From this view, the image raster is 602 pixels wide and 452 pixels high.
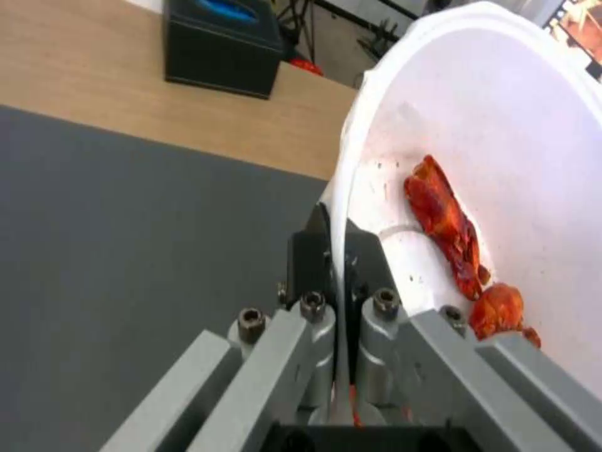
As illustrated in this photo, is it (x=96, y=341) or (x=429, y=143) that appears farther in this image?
(x=96, y=341)

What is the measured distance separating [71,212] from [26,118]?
0.129 metres

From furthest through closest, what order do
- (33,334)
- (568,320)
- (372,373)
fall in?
1. (33,334)
2. (568,320)
3. (372,373)

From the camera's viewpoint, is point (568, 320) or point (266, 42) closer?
point (568, 320)

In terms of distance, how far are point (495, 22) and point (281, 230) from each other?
381 mm

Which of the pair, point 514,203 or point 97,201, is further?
point 97,201

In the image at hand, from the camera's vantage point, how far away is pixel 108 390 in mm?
318

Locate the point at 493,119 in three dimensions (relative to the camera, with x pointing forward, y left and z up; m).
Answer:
(0.191, -0.123, 0.050)

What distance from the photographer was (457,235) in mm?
202

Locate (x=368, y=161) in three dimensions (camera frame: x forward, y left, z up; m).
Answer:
(0.200, -0.045, 0.031)

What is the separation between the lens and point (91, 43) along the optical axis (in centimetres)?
51.3

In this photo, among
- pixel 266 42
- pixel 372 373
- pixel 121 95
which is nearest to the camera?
pixel 372 373

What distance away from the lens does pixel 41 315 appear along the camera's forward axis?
1.054 feet

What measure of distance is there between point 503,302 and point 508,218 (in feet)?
0.149

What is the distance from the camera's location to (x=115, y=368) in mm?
328

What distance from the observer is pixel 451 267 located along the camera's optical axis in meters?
0.209

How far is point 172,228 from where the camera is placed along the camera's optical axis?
0.426 metres

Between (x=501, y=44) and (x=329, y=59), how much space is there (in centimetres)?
254.4

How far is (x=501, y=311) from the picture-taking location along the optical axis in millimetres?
195

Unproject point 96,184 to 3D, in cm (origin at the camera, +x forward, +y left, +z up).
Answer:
(40.7, 27.5, 4.0)

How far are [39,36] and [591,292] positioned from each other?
70.5 cm

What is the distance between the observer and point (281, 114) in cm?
63.5

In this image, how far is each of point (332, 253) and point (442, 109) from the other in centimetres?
12.2
